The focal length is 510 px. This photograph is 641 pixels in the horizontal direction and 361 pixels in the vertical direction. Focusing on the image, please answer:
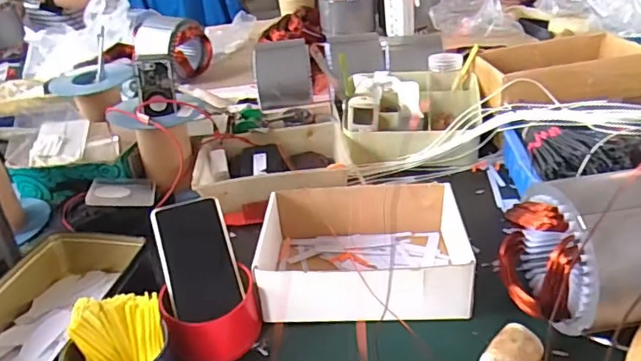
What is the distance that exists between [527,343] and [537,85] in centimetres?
48.6

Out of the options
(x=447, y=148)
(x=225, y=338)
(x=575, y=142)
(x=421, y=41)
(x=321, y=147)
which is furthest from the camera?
(x=421, y=41)

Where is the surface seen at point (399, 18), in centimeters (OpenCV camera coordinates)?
(16.2, -33.2, 105.2)

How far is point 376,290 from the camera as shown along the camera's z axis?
564mm

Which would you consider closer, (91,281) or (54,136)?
(91,281)

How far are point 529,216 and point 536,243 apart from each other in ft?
0.23

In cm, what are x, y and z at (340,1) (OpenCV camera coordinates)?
(5.9, -52.0, 149.1)

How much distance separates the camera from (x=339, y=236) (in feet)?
2.42

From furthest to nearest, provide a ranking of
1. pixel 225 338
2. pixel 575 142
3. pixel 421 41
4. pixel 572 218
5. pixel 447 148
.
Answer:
pixel 421 41 → pixel 447 148 → pixel 575 142 → pixel 225 338 → pixel 572 218

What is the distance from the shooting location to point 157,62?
0.81 metres

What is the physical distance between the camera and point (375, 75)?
97.3 centimetres

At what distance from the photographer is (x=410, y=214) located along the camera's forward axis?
725mm

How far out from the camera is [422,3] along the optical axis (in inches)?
59.69

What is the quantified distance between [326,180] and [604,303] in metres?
0.42

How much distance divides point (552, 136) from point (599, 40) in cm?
36.8

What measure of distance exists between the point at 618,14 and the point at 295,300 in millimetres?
1243

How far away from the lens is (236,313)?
0.56 meters

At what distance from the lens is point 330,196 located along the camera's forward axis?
0.73 metres

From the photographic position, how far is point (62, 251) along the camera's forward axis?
0.70 metres

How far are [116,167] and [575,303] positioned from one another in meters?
0.71

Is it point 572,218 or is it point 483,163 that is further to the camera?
point 483,163

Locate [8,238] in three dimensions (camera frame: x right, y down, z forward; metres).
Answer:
(-0.419, 0.078, 0.690)

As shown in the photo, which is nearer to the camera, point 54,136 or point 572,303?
point 572,303
